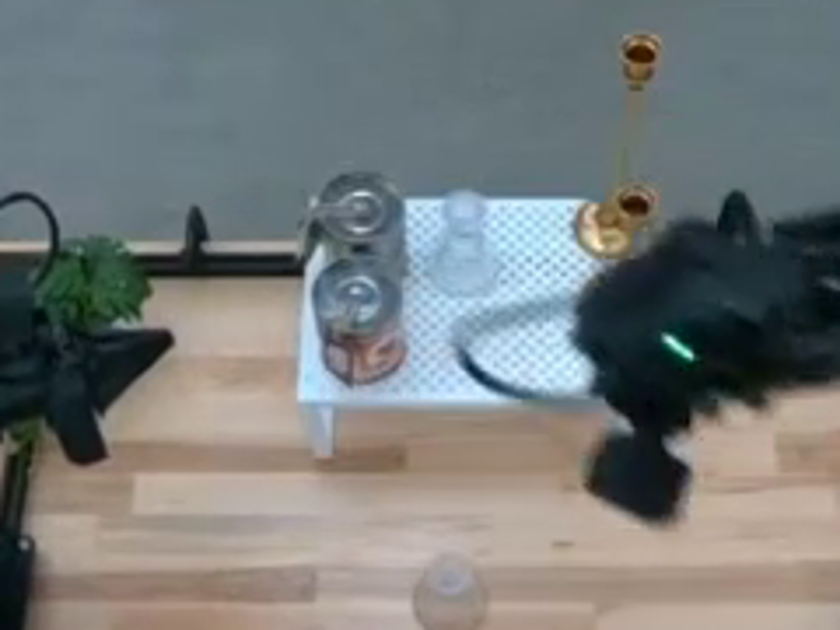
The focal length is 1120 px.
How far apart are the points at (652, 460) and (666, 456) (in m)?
0.011
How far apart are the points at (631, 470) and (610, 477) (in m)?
0.013
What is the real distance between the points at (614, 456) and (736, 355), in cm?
11.4
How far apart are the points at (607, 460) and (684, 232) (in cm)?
15.4
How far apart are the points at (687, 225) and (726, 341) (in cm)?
16.3
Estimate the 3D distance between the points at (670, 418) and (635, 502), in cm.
5.7
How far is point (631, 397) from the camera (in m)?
0.681
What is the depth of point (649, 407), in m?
0.677
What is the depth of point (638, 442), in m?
0.647
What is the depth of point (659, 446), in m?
0.654
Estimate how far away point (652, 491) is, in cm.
64.8
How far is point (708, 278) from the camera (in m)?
0.526
